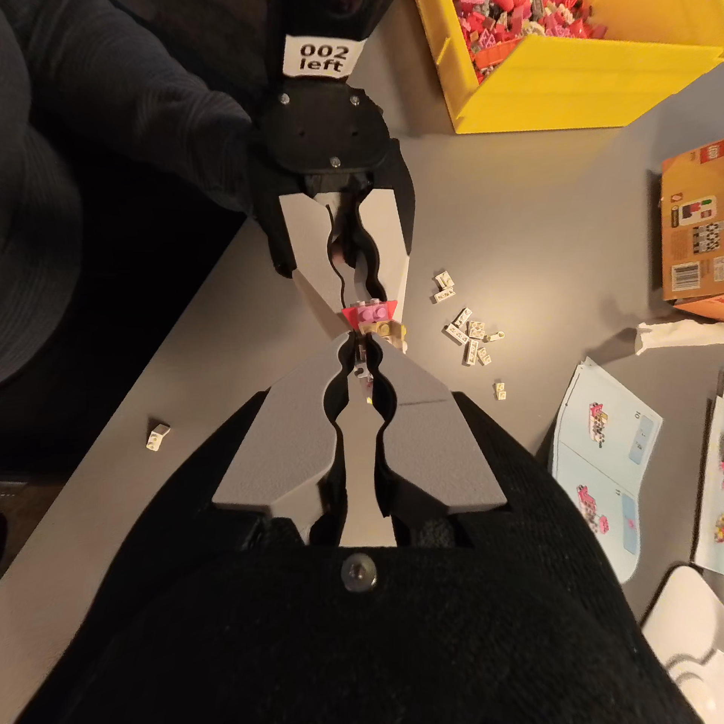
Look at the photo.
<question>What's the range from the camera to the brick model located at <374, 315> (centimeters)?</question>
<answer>about 15.9cm</answer>
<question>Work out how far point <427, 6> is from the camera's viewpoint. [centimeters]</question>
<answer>about 30.1cm</answer>
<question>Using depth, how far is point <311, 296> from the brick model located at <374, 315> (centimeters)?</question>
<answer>about 3.6cm</answer>
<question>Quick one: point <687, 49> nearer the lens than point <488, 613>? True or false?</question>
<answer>false</answer>
